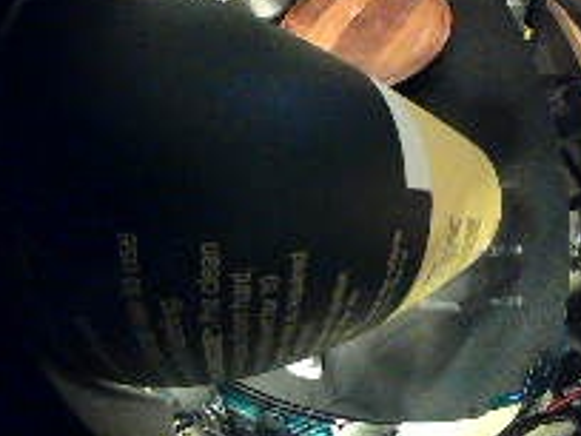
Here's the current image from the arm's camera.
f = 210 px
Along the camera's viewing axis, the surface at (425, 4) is 149 mm out.
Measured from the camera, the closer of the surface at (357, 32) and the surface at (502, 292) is the surface at (502, 292).
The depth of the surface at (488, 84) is 146 mm.
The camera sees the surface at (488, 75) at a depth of 144 mm.
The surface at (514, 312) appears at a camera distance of 155 mm.
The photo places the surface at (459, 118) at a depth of 174 mm.
